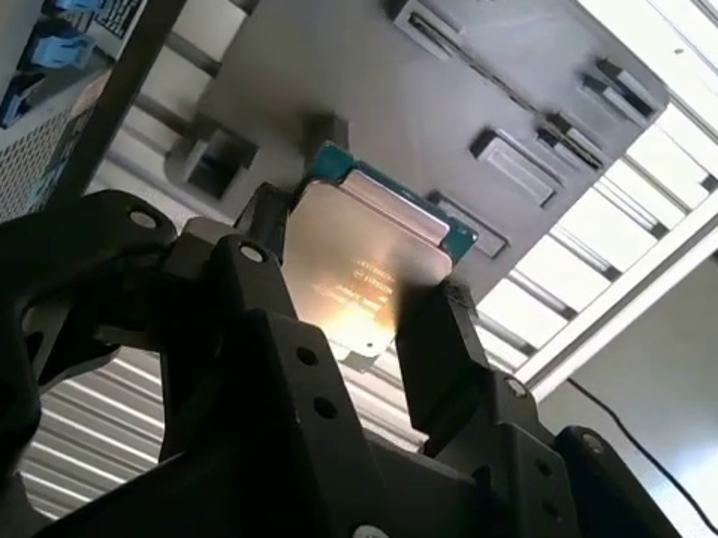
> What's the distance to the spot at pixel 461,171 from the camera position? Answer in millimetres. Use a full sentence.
Seen from the camera, the spot at pixel 461,171 lies at a depth of 356 mm.
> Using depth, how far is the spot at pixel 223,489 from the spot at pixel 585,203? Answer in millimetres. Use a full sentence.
A straight line from the spot at pixel 223,489 to the spot at pixel 585,203 would be 353 mm long.
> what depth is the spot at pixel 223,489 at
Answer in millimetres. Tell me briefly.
The spot at pixel 223,489 sits 71 mm from the camera.
